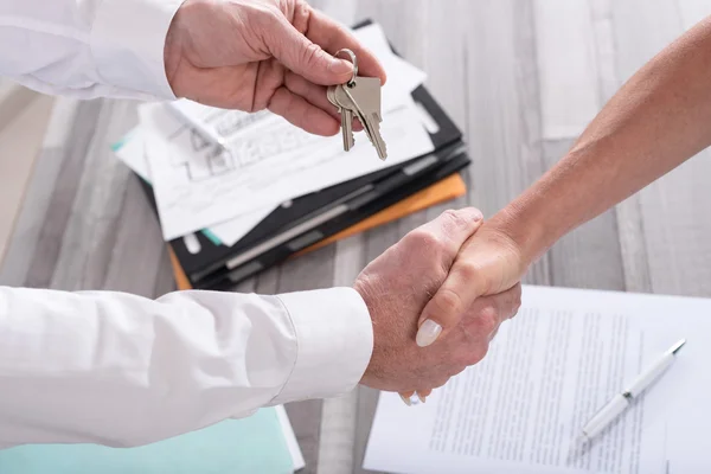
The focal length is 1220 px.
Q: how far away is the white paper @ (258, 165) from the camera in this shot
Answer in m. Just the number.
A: 1.28
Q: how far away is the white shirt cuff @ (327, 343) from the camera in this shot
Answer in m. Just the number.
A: 1.01
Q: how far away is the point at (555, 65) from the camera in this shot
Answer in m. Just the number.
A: 1.31
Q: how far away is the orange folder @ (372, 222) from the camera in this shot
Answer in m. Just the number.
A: 1.25
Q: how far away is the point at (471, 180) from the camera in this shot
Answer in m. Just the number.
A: 1.26
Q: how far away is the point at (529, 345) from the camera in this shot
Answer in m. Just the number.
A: 1.13
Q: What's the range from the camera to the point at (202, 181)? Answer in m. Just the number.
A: 1.28
